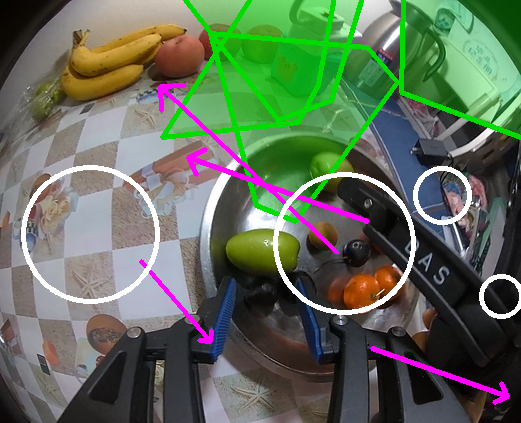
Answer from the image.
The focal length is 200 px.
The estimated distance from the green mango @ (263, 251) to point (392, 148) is 30.2cm.
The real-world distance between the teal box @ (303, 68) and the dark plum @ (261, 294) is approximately 27.0cm.
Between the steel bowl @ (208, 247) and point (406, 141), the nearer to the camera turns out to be the steel bowl @ (208, 247).
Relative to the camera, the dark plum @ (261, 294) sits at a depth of 14.5cm.
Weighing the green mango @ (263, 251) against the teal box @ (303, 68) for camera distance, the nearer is the green mango.
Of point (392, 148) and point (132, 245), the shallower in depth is point (132, 245).
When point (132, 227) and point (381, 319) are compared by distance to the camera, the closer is point (132, 227).
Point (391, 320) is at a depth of 16.6cm.
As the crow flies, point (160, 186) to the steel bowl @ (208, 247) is 8.6cm.
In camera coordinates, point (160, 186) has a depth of 16.5cm.
